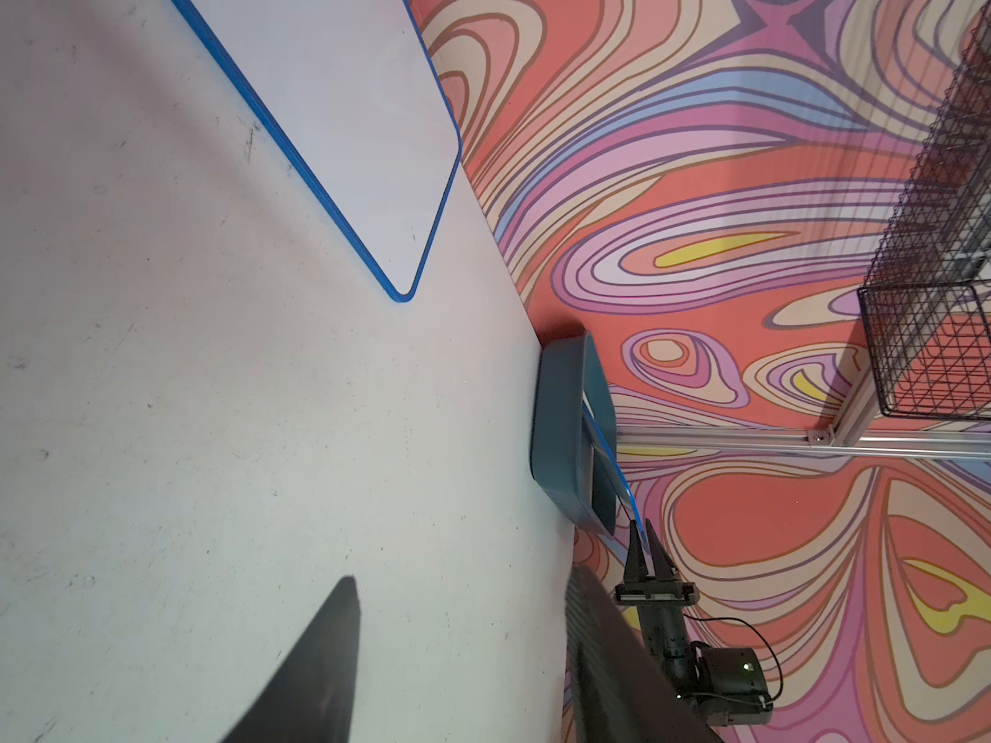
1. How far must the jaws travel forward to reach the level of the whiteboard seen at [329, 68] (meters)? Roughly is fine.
0.26
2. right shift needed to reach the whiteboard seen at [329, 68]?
No
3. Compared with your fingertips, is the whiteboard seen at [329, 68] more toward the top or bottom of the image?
Top
